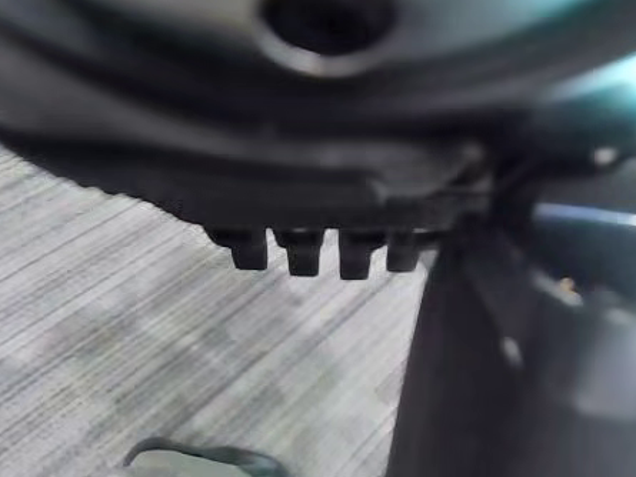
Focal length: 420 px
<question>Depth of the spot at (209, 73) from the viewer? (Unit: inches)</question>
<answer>Roughly 1.9 in</answer>
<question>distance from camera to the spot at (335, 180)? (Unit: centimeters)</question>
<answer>Roughly 5.6 cm</answer>
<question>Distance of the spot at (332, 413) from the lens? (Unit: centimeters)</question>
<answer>Roughly 57.6 cm</answer>
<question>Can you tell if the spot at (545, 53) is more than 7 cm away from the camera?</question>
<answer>No</answer>
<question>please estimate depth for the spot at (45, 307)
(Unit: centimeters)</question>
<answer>Roughly 52.1 cm</answer>
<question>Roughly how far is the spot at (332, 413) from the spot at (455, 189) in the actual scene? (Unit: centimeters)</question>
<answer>Roughly 57.7 cm</answer>
